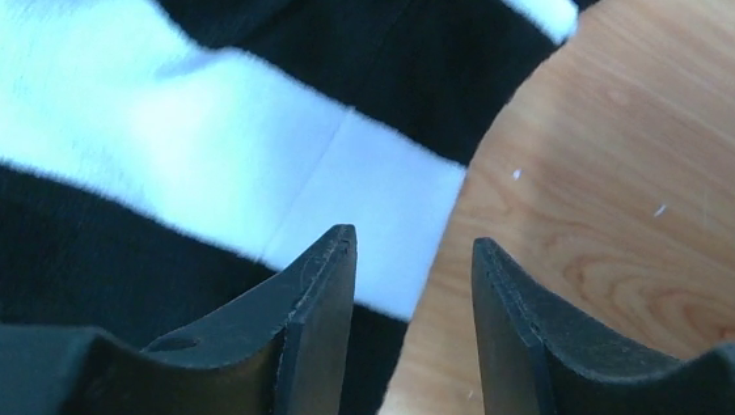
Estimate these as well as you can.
(1) Give the depth of the spot at pixel (34, 101) relative to the camera. No need to be exact.
Solution: about 14 cm
(2) Measure the spot at pixel (122, 250) to the spot at pixel (237, 312), straight line. No need to be exact.
Solution: about 7 cm
(3) Report the depth value at the spot at pixel (174, 325). No need to be exact.
Solution: about 16 cm
